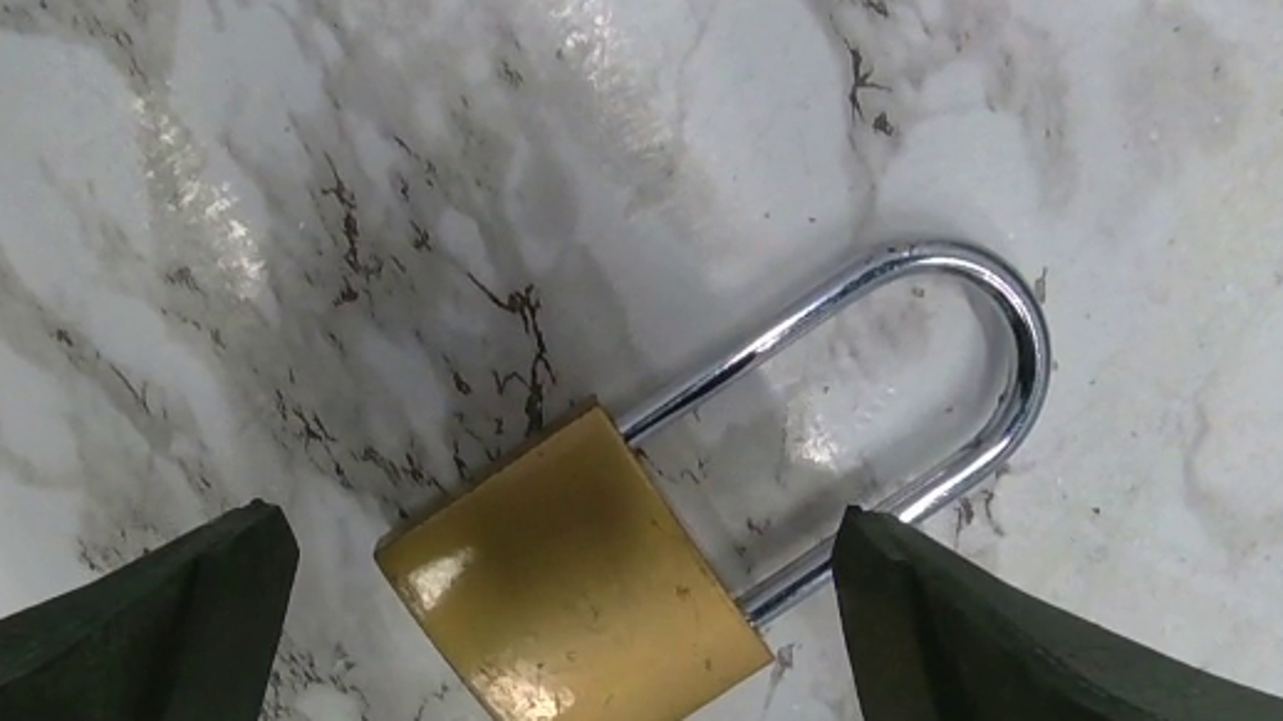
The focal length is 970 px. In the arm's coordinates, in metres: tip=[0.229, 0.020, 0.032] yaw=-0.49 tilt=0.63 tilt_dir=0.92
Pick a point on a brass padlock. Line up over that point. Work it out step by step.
Brass padlock: at (573, 635)
Spot straight below the gripper: (557, 511)
Error right in the image ≈ 0.002 m
Error up in the image ≈ -0.023 m
Image right, in the arm's axes = (cos(yaw), sin(yaw)) = (cos(-0.49), sin(-0.49)) = (0.882, -0.471)
Image up, in the arm's axes = (-sin(yaw), cos(yaw)) = (0.471, 0.882)
Move = error right × image right + error up × image up = 0.002 × (0.882, -0.471) + (-0.023) × (0.471, 0.882) = (-0.009, -0.021) m
New position = tip + move = (0.229, 0.020) + (-0.009, -0.021) = (0.220, -0.001) m
Distance to move = √((-0.009)² + (-0.021)²) = 0.023 m
Lined up to begin with (within 0.02 m)? 0.023 ≥ 0.02, so no
